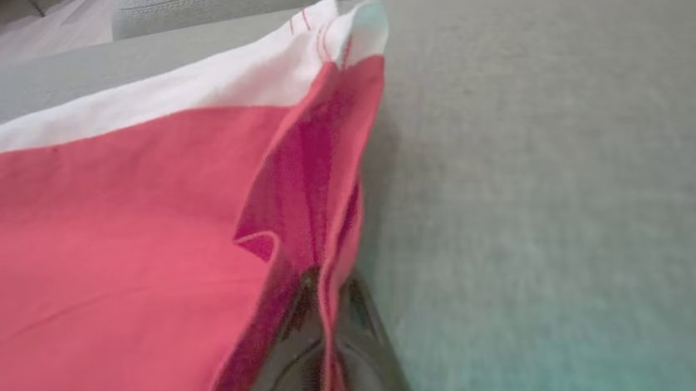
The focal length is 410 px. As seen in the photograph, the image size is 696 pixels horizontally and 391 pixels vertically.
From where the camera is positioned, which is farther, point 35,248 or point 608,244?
point 35,248

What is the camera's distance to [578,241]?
96mm

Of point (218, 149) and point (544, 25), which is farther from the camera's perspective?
point (544, 25)

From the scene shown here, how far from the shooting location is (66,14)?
1.617 m

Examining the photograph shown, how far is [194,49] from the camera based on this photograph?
23.3 centimetres

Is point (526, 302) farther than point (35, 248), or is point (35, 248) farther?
point (35, 248)

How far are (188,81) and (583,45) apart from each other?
137 mm

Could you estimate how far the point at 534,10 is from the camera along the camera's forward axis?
17.9 cm

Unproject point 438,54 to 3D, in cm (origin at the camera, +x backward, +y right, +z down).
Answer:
(-16.7, 3.5, -5.4)

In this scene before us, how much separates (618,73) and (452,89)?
1.99 inches

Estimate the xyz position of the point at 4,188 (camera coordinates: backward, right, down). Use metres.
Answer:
(-0.135, -0.119, -0.003)

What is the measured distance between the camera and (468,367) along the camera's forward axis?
0.268 feet

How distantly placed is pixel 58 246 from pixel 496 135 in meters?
0.138

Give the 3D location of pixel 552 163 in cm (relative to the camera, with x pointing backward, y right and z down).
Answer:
(-11.4, 5.5, -0.8)

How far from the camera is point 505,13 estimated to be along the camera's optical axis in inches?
7.17

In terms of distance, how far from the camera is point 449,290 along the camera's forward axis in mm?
94

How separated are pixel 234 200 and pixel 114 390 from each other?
0.058 metres

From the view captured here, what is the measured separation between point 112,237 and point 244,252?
4.6cm

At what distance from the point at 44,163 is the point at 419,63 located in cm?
14.0

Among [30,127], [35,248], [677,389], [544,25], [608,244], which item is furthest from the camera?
[544,25]

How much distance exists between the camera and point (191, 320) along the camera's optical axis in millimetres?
96

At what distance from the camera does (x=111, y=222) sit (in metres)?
0.125

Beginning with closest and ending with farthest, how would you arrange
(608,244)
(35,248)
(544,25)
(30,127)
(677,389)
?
(677,389)
(608,244)
(35,248)
(30,127)
(544,25)
